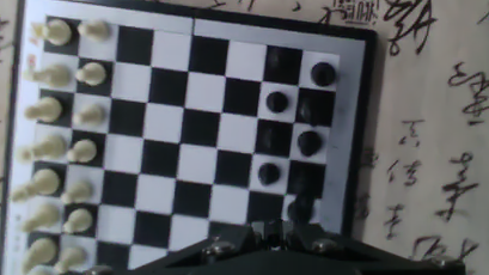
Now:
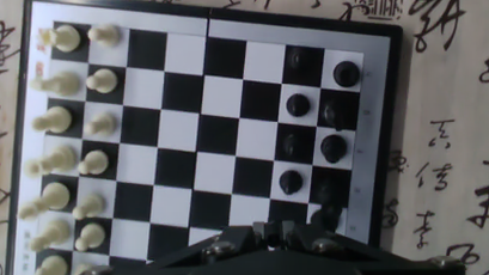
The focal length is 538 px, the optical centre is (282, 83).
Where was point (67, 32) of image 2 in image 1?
[59, 27]
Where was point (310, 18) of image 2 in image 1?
[290, 21]
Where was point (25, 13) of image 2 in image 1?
[19, 7]
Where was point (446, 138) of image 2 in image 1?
[416, 137]
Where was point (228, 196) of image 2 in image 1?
[210, 186]
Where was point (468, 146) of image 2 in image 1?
[436, 145]
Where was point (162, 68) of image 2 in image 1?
[148, 64]
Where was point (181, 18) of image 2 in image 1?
[168, 17]
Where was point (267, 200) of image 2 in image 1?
[246, 191]
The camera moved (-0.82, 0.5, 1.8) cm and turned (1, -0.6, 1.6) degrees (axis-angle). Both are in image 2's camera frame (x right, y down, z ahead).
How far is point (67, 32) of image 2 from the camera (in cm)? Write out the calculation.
Same point in image 1: (59, 27)
Lens distortion: small
Without the rotation = (59, 27) rotated by (-1, 0.6, -1.6) degrees = (65, 43)
Shift in y = 43 − 32 = 11 px
Pixels from centre = 43 − 83 = -40 px
Depth = (focal length × move down − pixels from centre × move ahead) ÷ shift = (538 × 0.5 − (-40) × 1.8) ÷ 11 = (269 − (-72)) ÷ 11 = 341 ÷ 11 = 31.0 cm
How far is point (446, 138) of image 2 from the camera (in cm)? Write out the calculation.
Same point in image 1: (416, 137)
Lens distortion: small
Without the rotation = (416, 137) rotated by (-1, 0.6, -1.6) degrees = (424, 143)
Shift in x = 424 − 446 = -22 px
Pixels from centre = 424 − 282 = 142 px
Depth = (focal length × move right − pixels from centre × move ahead) ÷ shift = (538 × (-0.82) − 142 × 1.8) ÷ (-22) = (-441.16 − 255.6) ÷ (-22) = -696.76 ÷ (-22) = 31.7 cm
